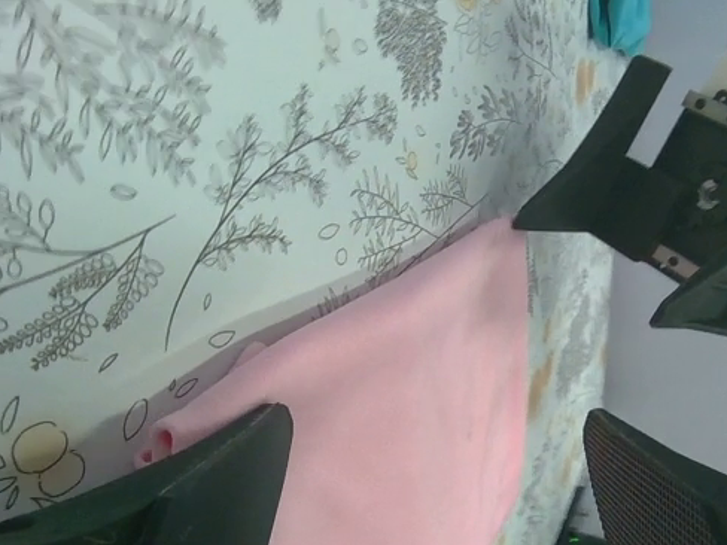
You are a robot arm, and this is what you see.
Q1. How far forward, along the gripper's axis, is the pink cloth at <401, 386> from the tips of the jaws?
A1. 4.6 cm

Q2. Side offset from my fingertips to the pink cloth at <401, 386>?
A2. left: 1.3 cm

